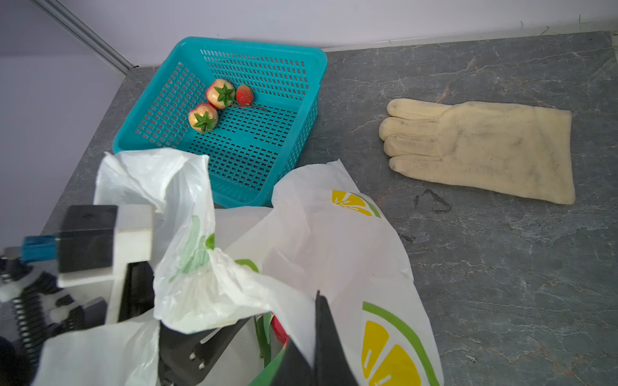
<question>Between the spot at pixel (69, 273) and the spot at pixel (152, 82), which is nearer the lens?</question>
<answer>The spot at pixel (69, 273)</answer>
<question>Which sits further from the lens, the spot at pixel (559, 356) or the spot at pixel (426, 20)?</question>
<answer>The spot at pixel (426, 20)</answer>
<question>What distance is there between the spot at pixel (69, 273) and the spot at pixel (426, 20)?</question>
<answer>Around 22.2 in</answer>
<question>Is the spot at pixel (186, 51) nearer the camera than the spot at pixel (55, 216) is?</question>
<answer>Yep</answer>
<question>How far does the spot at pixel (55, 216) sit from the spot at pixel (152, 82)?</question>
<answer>Around 17.0 in</answer>
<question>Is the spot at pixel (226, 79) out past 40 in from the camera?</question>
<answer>Nope</answer>
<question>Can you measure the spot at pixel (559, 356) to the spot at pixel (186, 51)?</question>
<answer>Around 28.4 in</answer>
